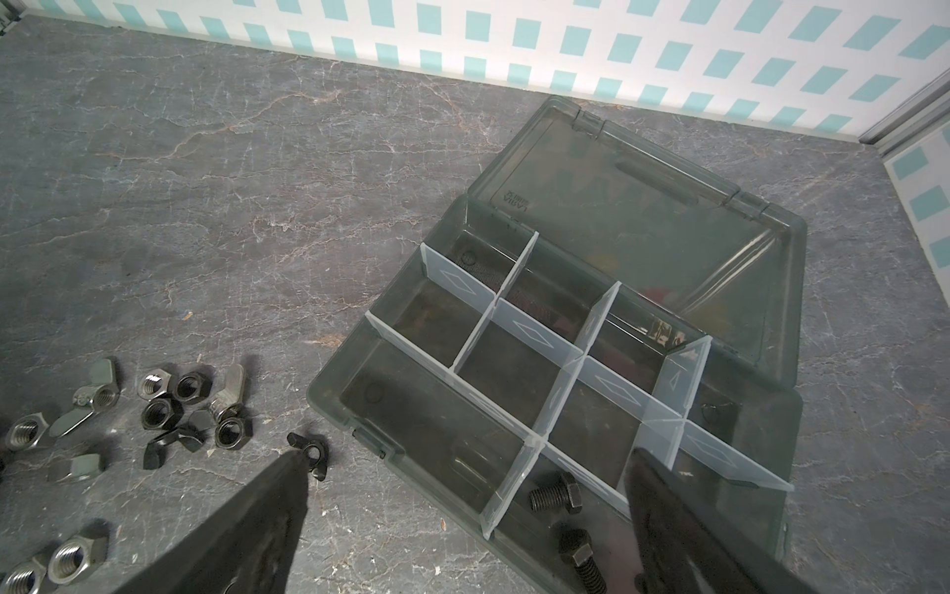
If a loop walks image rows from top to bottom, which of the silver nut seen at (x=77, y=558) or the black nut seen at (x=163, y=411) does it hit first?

the black nut

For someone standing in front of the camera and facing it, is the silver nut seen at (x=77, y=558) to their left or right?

right

